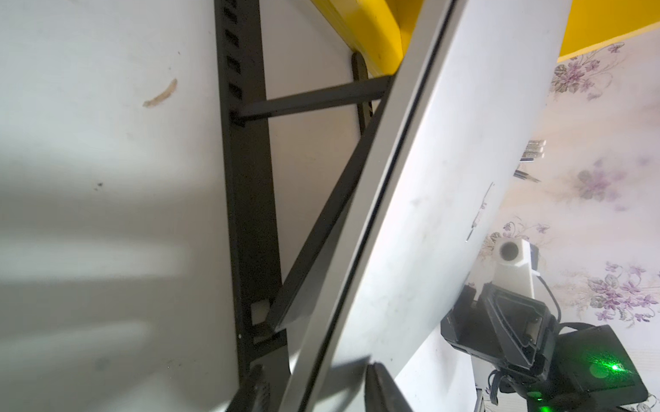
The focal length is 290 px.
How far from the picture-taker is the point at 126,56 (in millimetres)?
106

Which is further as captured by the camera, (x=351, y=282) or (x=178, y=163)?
(x=178, y=163)

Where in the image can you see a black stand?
(243, 182)

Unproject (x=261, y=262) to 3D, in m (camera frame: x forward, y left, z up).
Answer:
(0.143, 0.034, -0.026)

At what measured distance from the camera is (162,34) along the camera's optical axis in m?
0.12

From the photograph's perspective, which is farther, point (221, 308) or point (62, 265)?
point (221, 308)

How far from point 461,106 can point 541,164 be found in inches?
30.86

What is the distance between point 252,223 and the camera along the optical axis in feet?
0.46

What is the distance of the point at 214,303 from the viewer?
121 mm

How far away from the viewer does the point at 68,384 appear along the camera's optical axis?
0.08 metres

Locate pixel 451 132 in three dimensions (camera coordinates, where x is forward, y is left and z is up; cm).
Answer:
(7.6, -3.1, 1.8)

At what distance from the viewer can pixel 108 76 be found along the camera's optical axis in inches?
3.91

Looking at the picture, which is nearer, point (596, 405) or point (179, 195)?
point (179, 195)

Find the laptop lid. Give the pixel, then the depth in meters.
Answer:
[448, 160], 0.083 meters

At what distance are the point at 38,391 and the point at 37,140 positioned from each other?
0.06 m

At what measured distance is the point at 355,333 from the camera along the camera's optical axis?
0.247 feet

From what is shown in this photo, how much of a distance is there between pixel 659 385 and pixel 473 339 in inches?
22.50

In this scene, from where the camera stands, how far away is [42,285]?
7.6cm

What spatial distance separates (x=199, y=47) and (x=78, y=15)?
0.158 feet
